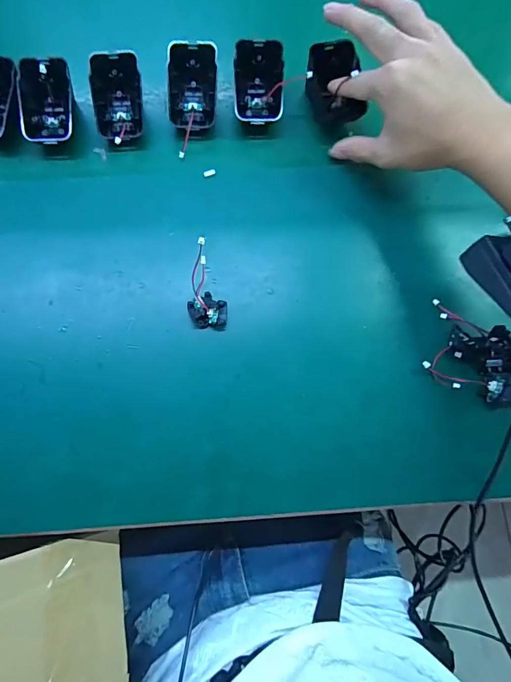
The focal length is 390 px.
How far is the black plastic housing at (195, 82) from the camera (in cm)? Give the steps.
Edge pixels: (192, 42), (192, 133)
Physical span ≈ 8.3 cm
Apparent span = 133 − 42 = 91 px
Depth = focal length × physical span ÷ apparent span = 390 × 8.3 ÷ 91 = 35.6 cm
